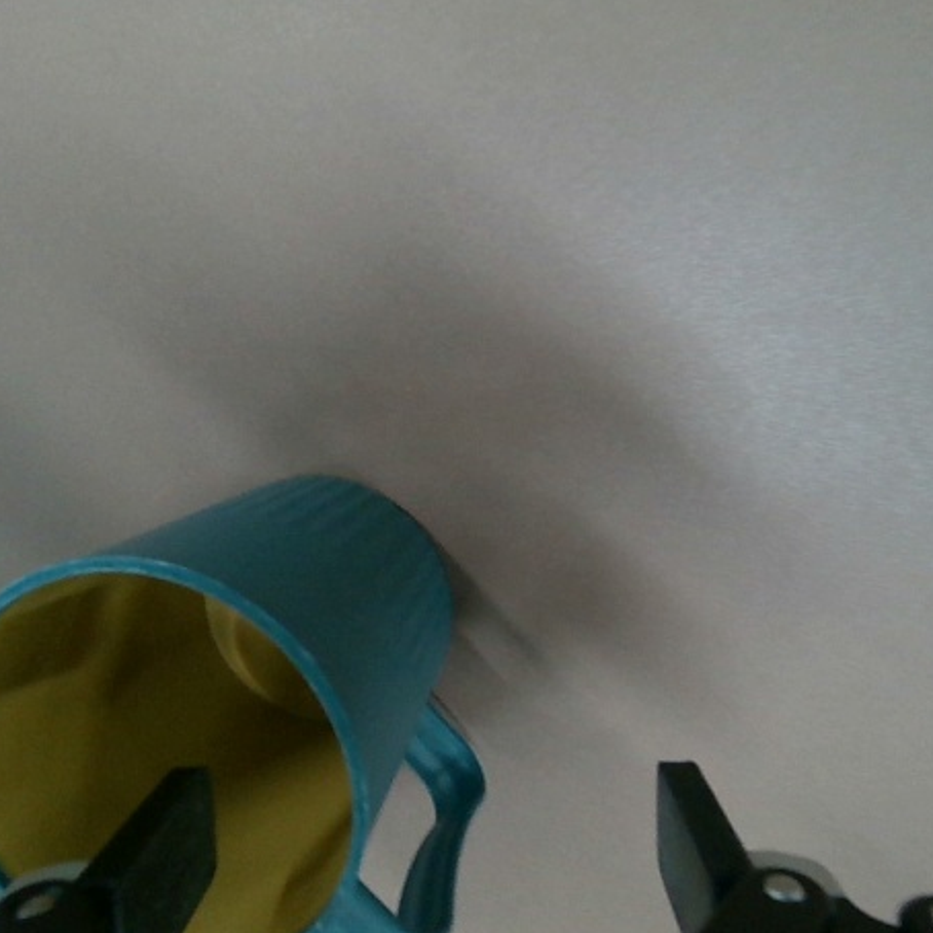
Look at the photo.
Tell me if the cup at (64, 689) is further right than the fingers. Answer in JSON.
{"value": false}
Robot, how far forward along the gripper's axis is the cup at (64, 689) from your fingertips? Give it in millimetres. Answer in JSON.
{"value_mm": 18}
